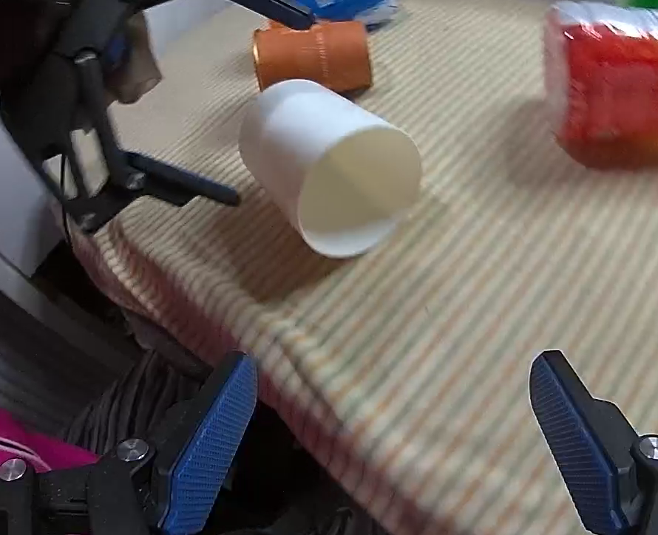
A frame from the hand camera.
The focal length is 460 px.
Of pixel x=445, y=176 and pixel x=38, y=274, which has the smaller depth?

pixel x=445, y=176

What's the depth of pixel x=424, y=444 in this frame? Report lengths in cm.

approx. 17.6 centimeters

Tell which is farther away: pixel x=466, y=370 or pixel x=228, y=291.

pixel x=228, y=291

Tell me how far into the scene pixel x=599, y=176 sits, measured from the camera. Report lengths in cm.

approx. 21.9 centimeters

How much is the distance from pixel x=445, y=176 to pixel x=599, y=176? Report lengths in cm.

approx. 9.1 centimeters

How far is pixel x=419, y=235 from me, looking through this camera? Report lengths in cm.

approx. 23.9 centimeters

